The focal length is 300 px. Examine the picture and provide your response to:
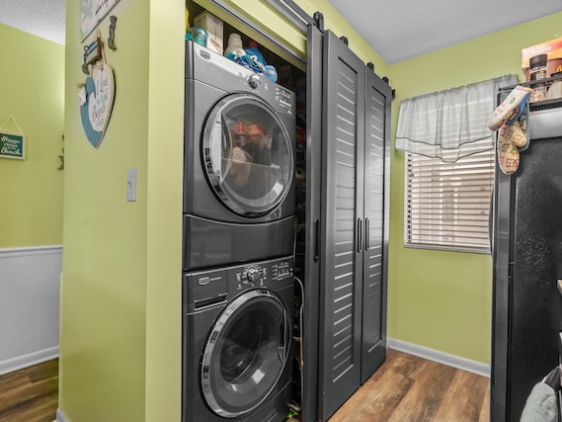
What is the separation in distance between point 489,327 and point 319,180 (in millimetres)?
1793

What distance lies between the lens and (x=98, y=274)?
1.42 metres

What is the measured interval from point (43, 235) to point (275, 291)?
2158 millimetres

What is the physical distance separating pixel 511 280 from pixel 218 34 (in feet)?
5.58

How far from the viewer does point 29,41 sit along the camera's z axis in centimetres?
241

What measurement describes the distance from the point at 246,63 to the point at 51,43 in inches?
82.9

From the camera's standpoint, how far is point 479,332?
7.57 feet

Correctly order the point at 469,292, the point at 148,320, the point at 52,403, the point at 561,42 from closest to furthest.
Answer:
1. the point at 148,320
2. the point at 561,42
3. the point at 52,403
4. the point at 469,292

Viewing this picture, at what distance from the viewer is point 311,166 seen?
1.69 metres

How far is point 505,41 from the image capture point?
2.18 metres

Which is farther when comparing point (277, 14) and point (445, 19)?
point (445, 19)

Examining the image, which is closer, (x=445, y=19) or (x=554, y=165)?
(x=554, y=165)

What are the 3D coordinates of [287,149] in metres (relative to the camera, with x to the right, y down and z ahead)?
(0.04, -0.33, 1.62)

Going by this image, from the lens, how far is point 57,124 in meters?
2.57

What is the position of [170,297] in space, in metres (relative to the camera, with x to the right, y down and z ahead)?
(-0.42, 0.33, 1.15)

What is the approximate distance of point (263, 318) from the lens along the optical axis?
5.16 feet

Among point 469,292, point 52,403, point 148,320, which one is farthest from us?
point 469,292

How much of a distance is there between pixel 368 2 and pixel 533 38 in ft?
3.97

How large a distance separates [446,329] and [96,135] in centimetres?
279

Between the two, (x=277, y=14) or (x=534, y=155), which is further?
(x=277, y=14)

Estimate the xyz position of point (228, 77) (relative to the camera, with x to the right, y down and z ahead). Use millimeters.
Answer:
(-225, -574, 1308)

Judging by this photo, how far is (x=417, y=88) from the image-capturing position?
259 cm

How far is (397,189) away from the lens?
2.70 metres
